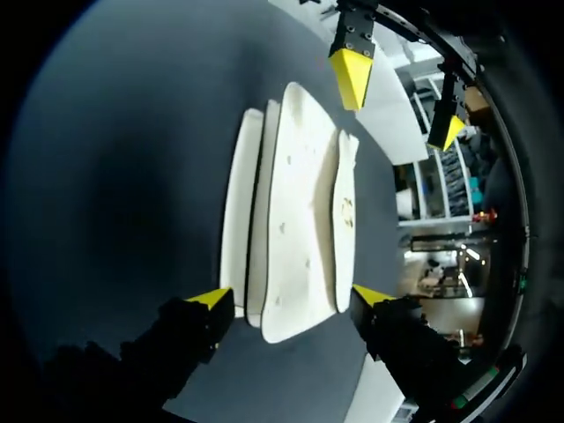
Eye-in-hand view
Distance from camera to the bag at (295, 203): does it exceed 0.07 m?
yes
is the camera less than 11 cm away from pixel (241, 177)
no
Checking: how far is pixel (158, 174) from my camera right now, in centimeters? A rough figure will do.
11 cm
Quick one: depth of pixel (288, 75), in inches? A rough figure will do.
9 in
